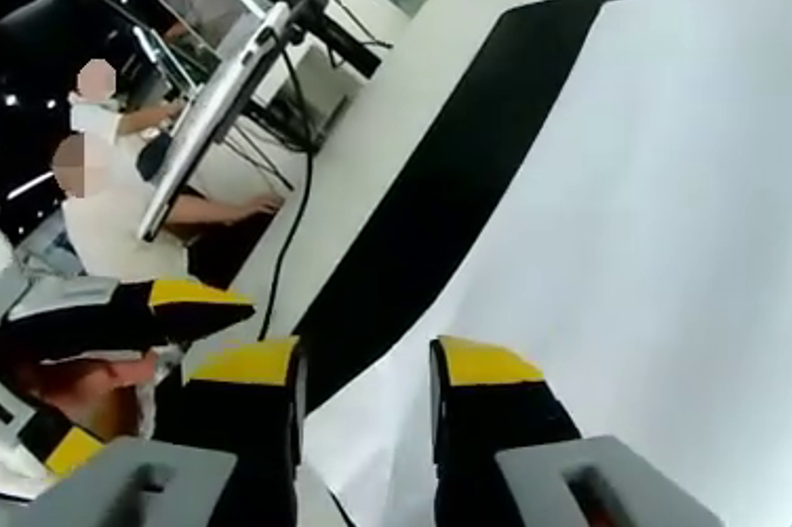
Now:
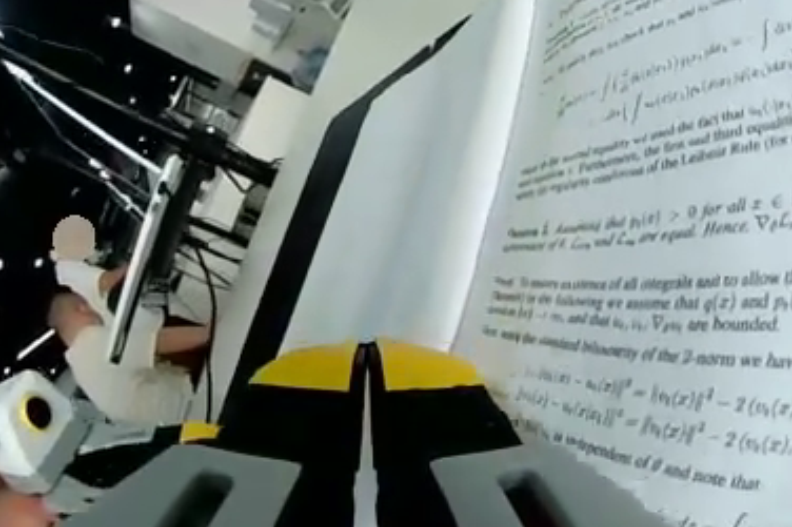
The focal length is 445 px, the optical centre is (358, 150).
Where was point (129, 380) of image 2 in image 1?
[123, 241]
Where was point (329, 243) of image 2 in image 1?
[596, 163]
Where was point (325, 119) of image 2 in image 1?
[505, 9]
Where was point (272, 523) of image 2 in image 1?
on the gripper
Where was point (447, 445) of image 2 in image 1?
on the gripper
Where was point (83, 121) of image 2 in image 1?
out of view
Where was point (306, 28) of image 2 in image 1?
out of view
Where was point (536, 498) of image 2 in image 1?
on the gripper
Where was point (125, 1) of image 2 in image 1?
out of view
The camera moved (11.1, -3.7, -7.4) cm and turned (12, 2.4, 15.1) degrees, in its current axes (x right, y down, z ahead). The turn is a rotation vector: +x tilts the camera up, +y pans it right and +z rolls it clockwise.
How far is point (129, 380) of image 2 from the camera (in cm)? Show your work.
In image 1: (123, 241)
Lens distortion: too large to triangulate
Depth: about 123.6 cm
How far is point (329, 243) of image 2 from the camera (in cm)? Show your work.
In image 1: (596, 163)
Lens distortion: too large to triangulate
Depth: about 24.4 cm
